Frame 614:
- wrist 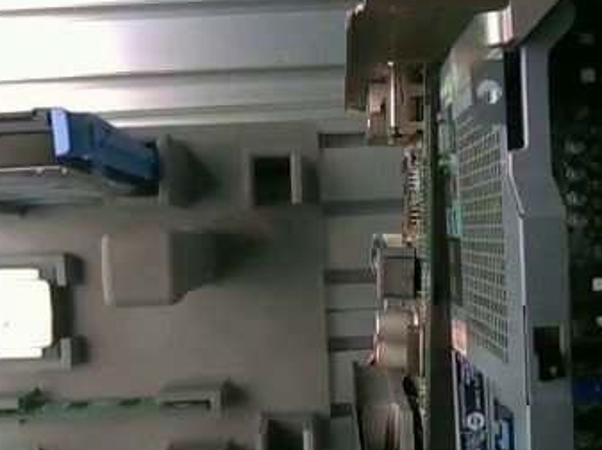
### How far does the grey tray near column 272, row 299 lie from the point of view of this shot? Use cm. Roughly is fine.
about 41 cm

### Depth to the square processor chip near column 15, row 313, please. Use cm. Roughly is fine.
about 40 cm

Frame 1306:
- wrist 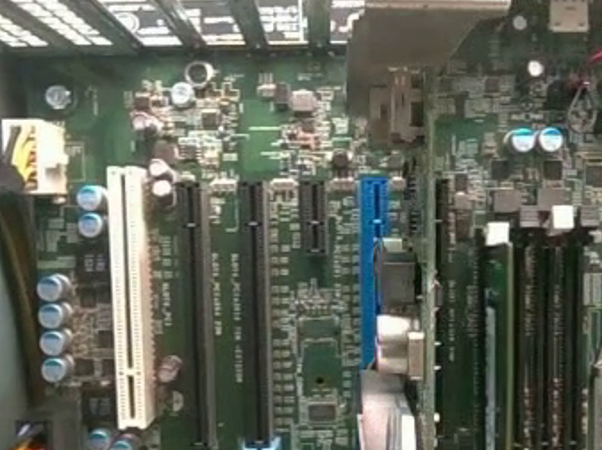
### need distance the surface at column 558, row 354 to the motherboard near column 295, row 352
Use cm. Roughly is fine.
about 9 cm

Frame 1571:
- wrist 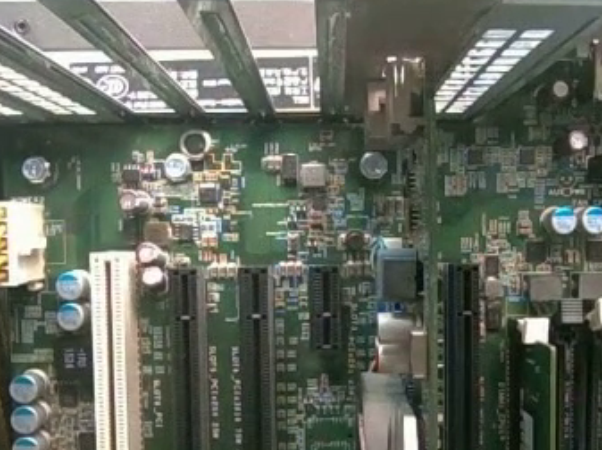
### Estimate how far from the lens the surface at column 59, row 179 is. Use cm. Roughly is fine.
about 22 cm

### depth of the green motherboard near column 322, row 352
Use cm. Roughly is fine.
about 21 cm

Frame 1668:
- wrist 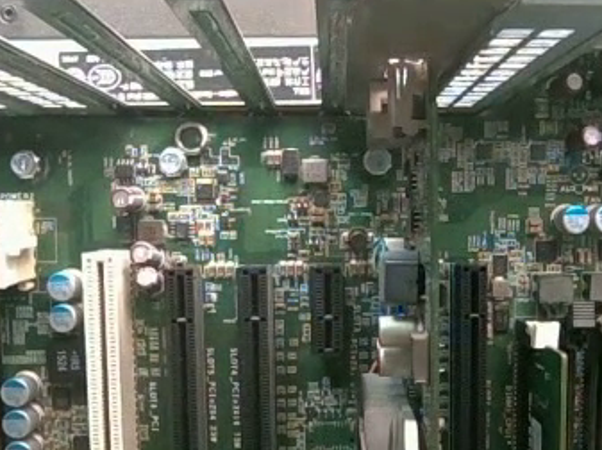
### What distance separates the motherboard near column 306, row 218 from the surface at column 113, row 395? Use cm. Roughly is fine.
about 7 cm

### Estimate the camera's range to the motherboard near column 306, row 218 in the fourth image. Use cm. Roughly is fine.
about 20 cm

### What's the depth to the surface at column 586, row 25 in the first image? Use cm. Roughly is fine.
about 38 cm

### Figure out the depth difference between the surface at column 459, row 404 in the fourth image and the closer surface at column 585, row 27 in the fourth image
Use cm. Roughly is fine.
about 9 cm

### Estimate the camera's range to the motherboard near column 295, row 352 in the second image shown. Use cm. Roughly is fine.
about 24 cm

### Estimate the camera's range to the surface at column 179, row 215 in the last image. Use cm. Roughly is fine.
about 21 cm

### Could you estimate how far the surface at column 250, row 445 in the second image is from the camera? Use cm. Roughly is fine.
about 23 cm

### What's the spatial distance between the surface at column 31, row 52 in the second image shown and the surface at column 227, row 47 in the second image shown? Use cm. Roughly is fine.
about 6 cm

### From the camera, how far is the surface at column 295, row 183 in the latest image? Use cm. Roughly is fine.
about 20 cm

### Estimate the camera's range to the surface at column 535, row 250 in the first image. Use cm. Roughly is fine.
about 24 cm

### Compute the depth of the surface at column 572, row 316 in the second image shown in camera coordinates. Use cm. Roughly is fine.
about 24 cm

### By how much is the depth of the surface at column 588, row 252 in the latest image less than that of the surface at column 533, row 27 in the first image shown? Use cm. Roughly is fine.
5 cm

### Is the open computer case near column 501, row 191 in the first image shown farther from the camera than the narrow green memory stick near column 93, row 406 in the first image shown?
no

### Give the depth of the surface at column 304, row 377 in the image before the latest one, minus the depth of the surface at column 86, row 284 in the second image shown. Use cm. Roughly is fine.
-3 cm

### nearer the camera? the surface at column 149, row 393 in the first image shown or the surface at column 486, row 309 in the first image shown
the surface at column 486, row 309 in the first image shown

